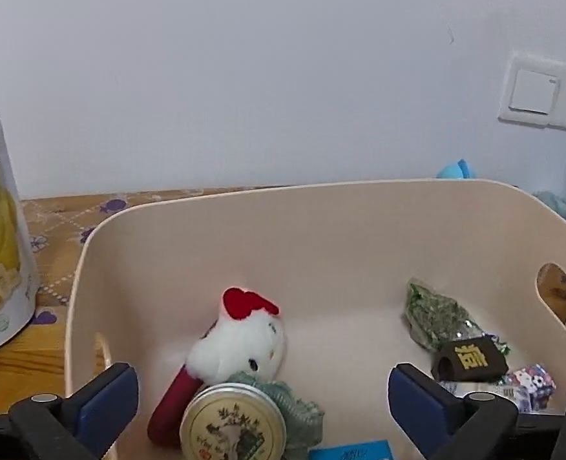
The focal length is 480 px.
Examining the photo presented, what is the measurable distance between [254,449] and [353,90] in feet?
1.260

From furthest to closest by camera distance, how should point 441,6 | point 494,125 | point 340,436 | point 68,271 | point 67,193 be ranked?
point 494,125 > point 67,193 > point 441,6 > point 68,271 > point 340,436

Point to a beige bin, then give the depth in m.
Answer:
[298, 194], 0.285 m

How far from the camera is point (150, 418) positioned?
0.839 feet

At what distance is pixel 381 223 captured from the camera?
0.313m

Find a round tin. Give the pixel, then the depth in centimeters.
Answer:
[234,437], 21.8 centimeters

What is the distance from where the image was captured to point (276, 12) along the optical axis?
432 millimetres

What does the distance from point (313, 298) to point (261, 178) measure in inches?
9.00

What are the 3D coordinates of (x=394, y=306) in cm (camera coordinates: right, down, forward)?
(8.5, 5.7, 35.5)

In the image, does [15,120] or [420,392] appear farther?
[15,120]

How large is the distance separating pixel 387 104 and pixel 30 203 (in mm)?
405

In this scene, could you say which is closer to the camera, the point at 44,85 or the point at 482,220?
the point at 482,220

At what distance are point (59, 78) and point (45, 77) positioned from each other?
14 millimetres

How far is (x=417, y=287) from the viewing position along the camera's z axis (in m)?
0.347

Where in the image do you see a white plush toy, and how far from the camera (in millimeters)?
[247, 343], 271 millimeters

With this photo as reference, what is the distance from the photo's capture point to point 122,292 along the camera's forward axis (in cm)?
26.4

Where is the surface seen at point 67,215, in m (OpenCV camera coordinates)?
(-0.219, -0.017, 0.459)

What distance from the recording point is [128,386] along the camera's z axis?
124mm

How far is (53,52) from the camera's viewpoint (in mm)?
405

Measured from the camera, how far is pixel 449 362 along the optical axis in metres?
0.291
